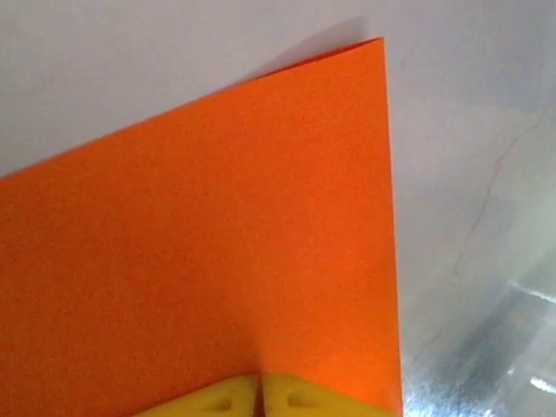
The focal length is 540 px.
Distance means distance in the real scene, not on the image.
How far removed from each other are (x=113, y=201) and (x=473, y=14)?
0.086m

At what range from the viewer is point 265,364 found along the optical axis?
9.4 centimetres

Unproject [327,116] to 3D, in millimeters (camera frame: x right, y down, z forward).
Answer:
(8, -15, 88)

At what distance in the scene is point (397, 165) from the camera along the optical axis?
10.7 centimetres

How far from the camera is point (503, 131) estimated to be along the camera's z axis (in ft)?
0.444

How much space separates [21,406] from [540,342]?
0.615 feet

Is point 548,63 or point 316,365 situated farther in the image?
point 548,63

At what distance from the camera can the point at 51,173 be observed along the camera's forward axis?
59mm

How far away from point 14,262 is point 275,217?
4.0 centimetres

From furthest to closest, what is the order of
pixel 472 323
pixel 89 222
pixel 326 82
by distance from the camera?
pixel 472 323 > pixel 326 82 > pixel 89 222

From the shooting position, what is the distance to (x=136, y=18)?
6.2 centimetres

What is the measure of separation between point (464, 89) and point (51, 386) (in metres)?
0.098

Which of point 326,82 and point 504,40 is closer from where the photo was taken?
point 326,82

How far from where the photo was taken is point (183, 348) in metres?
0.080

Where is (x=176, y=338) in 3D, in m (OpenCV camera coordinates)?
(-0.015, 0.019, 0.079)

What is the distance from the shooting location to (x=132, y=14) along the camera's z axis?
2.41 inches

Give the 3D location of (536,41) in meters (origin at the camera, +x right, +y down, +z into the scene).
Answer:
(0.064, -0.041, 0.135)

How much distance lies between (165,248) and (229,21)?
1.26 inches

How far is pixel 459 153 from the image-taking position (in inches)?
4.84

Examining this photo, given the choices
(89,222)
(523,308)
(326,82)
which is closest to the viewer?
(89,222)

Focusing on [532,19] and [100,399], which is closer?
[100,399]

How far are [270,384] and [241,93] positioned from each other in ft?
0.148

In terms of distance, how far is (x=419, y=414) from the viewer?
0.474 feet
